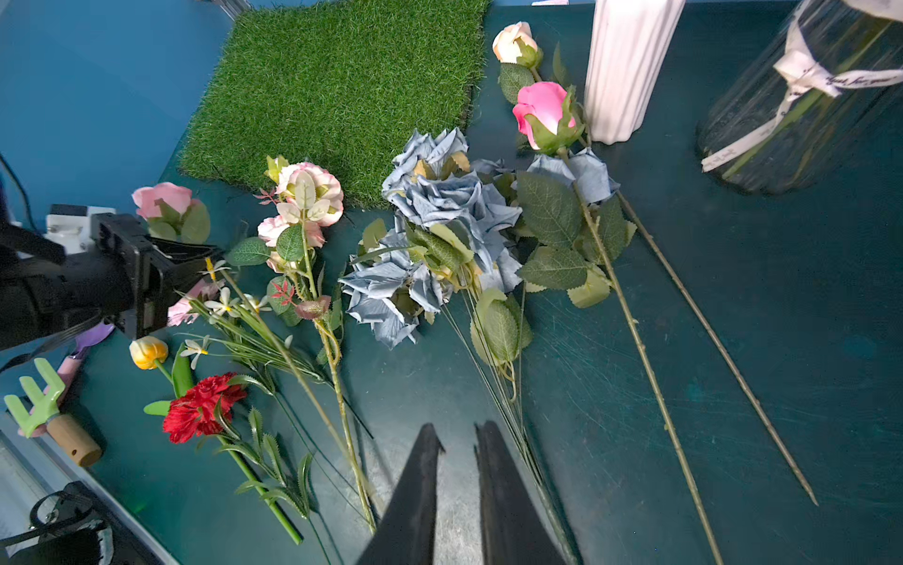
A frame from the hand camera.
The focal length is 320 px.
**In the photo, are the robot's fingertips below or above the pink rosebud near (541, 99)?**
below

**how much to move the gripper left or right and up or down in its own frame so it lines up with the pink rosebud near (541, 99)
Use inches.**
2.9 inches to the right, 3.5 inches up

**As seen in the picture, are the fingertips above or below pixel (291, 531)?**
above

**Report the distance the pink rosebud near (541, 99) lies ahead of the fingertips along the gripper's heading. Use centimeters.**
23.7 centimeters

